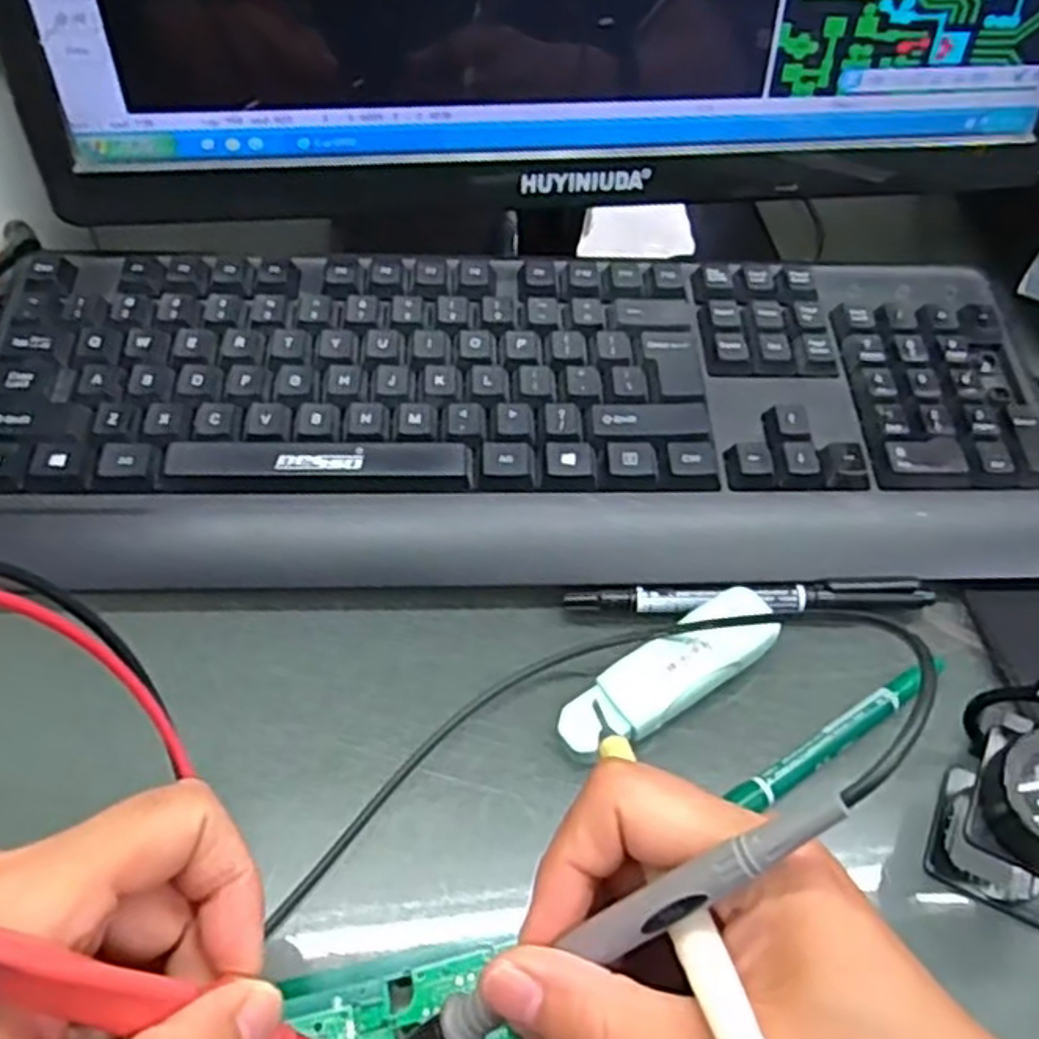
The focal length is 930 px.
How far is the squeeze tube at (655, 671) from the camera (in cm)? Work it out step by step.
Endpoints: (564, 744), (768, 607)
Actual span ≈ 8.6 cm
Span in the image = √((768 - 564)² + (744 - 607)²) = 246 px
Distance = focal length · actual span / span in the image = 930 · 8.6 / 246 = 32.5 cm
